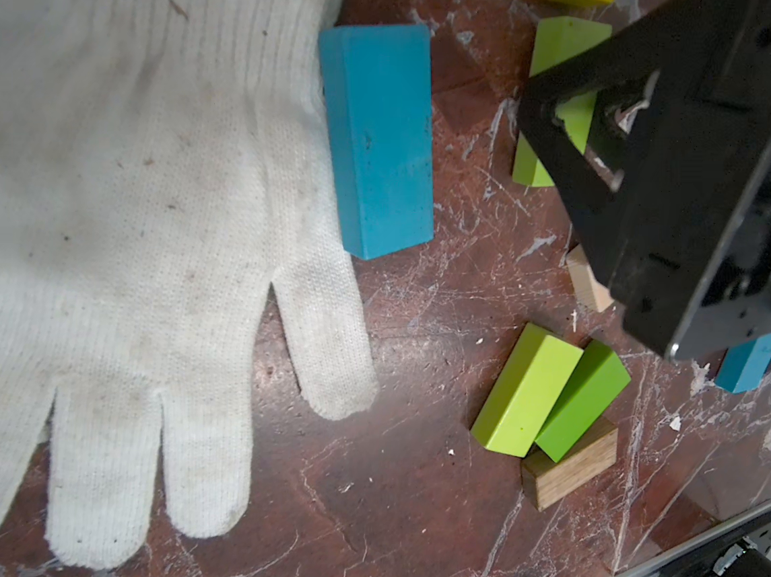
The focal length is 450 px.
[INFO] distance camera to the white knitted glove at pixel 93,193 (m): 0.12
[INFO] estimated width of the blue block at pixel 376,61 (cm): 3
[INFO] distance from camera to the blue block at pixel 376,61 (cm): 13
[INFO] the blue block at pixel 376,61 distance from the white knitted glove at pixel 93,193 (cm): 8
